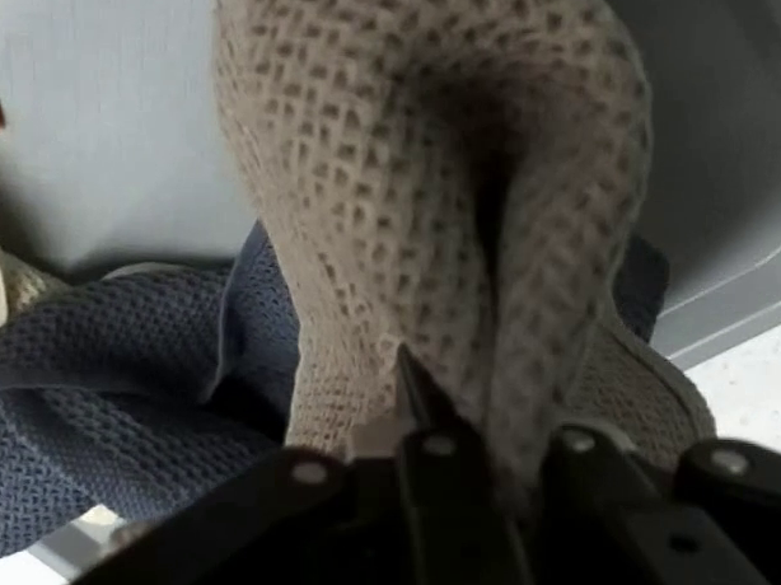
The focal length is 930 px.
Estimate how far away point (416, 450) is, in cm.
11.6
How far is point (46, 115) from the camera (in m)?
0.347
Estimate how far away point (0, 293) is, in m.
0.358
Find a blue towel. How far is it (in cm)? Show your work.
Pixel: (110, 405)
Edges: (35, 305), (101, 503)
Apparent span = √((101 − 35)² + (503 − 305)²) = 209 px
Real span ≈ 7.6 cm
Distance = focal length × real span ÷ apparent span = 930 × 7.6 ÷ 209 = 33.8 cm
